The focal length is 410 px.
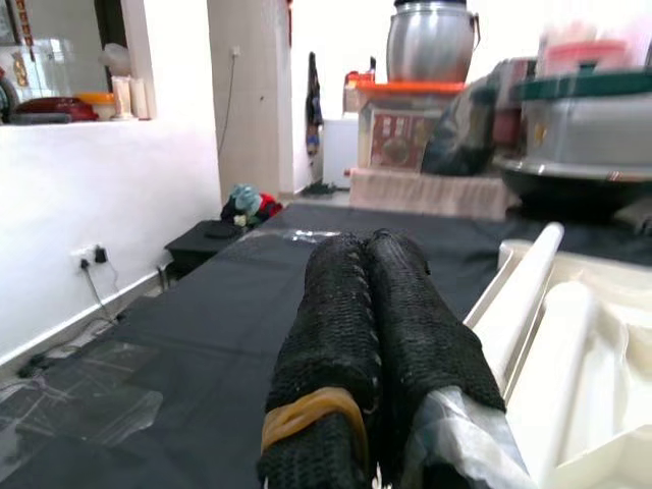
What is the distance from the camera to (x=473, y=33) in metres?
1.185

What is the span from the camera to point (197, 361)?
13.60 inches

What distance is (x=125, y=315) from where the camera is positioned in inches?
16.16

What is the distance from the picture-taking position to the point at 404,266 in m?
0.081

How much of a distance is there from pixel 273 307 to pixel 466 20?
1089 mm

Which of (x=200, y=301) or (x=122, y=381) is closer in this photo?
(x=122, y=381)

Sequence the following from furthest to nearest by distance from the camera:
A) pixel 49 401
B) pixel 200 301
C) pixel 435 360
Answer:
pixel 200 301 > pixel 49 401 > pixel 435 360

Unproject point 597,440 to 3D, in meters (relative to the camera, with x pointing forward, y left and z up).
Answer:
(0.241, -0.157, -0.118)

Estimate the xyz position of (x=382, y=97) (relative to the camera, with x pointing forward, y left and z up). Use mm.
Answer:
(1191, -156, 413)

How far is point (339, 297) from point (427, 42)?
1250 millimetres

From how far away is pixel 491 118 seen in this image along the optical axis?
1.156 metres

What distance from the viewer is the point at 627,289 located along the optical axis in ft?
1.441

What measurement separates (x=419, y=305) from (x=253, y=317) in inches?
14.38

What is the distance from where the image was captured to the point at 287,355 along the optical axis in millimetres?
65

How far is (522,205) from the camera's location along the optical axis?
3.095 ft

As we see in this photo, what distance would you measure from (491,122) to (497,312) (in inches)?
38.28

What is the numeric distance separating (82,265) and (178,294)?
4.025 ft

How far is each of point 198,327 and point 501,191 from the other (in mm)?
987

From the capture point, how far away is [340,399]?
2.47 inches

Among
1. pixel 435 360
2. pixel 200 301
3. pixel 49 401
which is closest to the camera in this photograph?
pixel 435 360

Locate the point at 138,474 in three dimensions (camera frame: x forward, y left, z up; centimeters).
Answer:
(24.1, 11.3, -13.8)

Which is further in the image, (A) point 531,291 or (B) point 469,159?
(B) point 469,159
